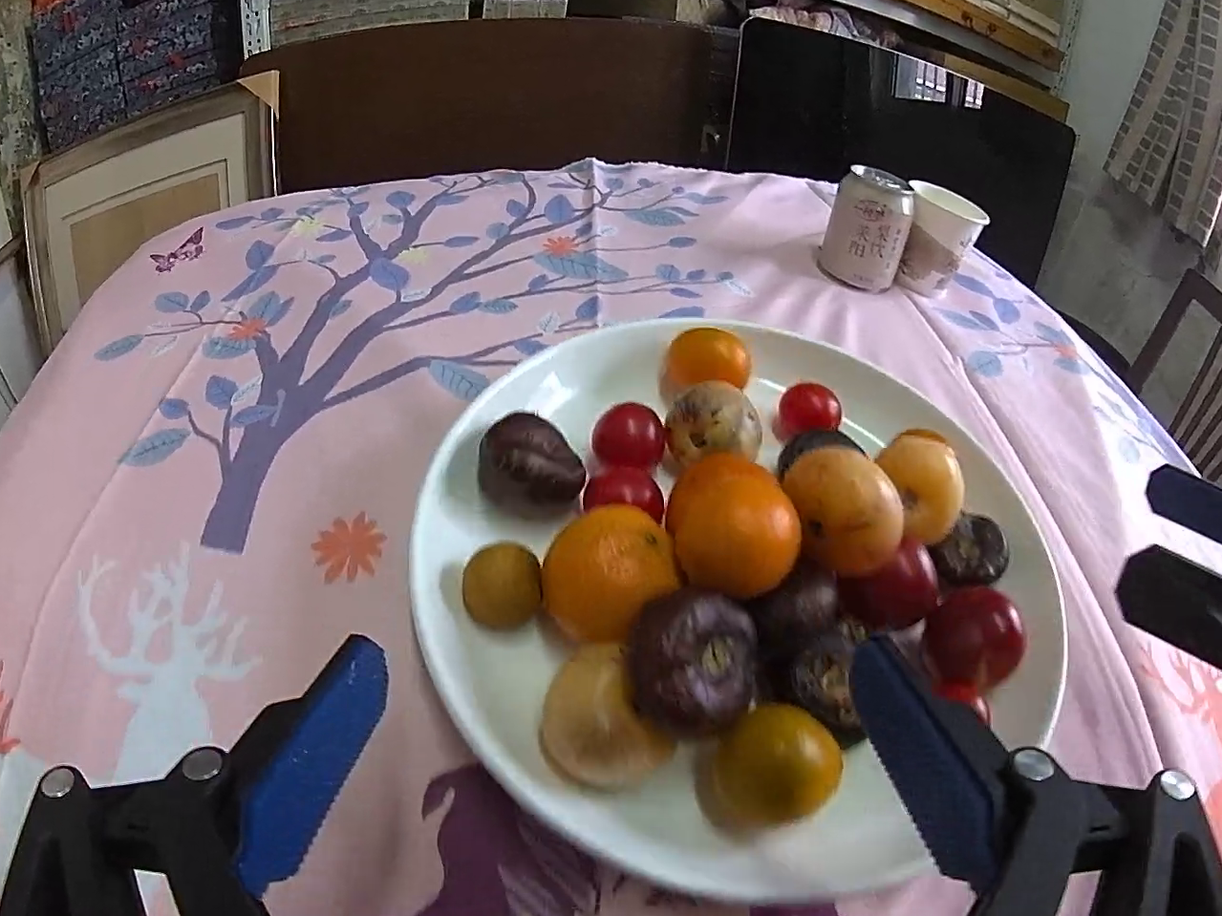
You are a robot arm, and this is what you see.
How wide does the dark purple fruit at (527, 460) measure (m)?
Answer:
I'd say 0.041 m.
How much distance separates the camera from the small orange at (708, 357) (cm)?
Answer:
Estimated at 26.7 cm.
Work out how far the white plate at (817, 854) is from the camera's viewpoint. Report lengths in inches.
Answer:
Its depth is about 5.5 in.
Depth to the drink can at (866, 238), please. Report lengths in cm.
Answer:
Approximately 39.3 cm.
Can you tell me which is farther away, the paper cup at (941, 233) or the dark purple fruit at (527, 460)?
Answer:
Looks like the paper cup.
